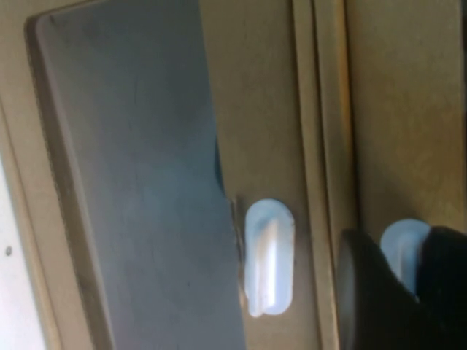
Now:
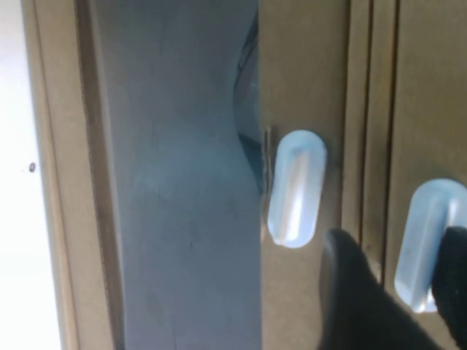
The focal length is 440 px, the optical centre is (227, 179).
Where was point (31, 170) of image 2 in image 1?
[8, 253]
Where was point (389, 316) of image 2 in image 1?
on the gripper
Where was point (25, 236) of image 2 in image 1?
[10, 318]
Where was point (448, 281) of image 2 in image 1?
on the gripper
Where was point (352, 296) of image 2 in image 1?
on the gripper
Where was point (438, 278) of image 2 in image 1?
on the gripper
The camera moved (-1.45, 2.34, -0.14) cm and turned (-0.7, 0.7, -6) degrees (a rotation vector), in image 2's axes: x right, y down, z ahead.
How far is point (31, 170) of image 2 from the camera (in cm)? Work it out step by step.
In image 1: (8, 253)
Lens distortion: small
Without the rotation = (8, 253) rotated by (0.7, -0.7, 6) degrees = (-5, 224)
Parallax in y = 224 - 170 = 54 px
Pixels from centre = 224 - 179 = 45 px
Depth = (focal length * move down - pixels from centre * move ahead) / parallax = (440 * 2.34 - 45 * (-0.14)) / 54 = (1029.6 - (-6.3)) / 54 = 1035.9 / 54 = 19.2 cm
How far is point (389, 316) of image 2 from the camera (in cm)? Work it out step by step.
In image 1: it moves with the camera, so can't triangulate
Depth ~ 7.0 cm
